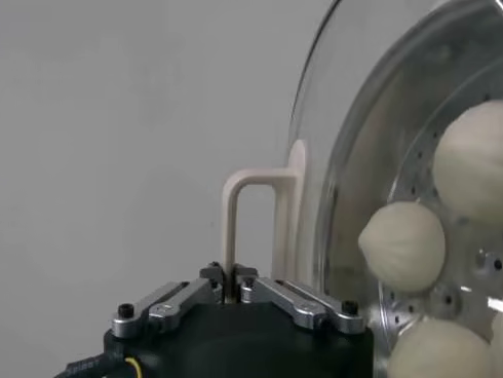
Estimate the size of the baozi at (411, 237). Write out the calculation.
True size: about 7.1 cm
Endpoints: (381, 281), (429, 211)
Size in the image = sqrt((429 - 381)^2 + (281 - 211)^2) = 85 px
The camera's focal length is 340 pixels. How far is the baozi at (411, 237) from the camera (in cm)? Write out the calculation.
Distance from the camera = focal length * true size / size in the image = 340 * 7.1 / 85 = 28.4 cm
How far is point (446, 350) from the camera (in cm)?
20.0
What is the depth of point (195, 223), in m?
0.555
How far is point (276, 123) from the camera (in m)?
0.530
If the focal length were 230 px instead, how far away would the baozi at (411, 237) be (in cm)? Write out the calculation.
Distance from the camera = focal length * true size / size in the image = 230 * 7.1 / 85 = 19.2 cm
